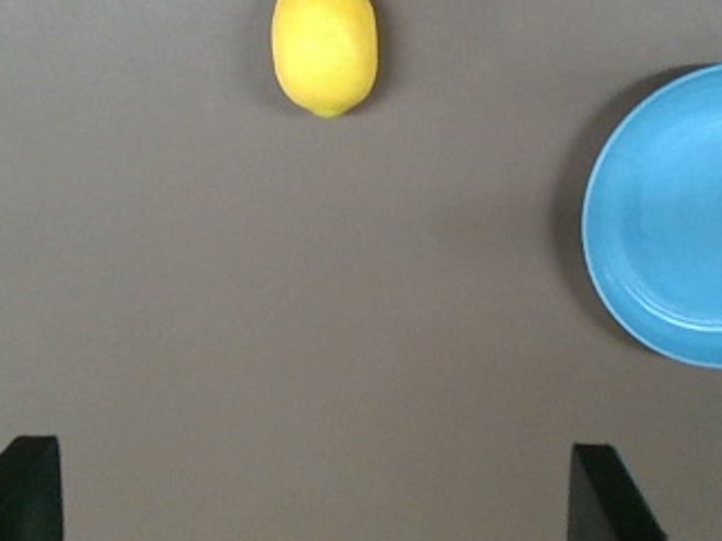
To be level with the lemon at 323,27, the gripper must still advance 33.5cm.
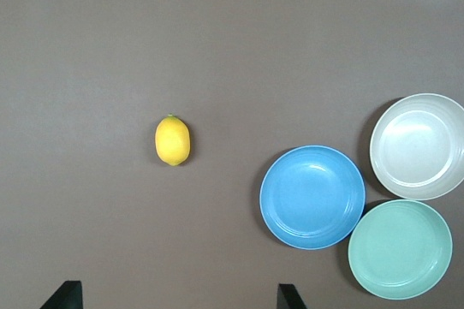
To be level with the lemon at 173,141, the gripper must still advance 42.4cm.
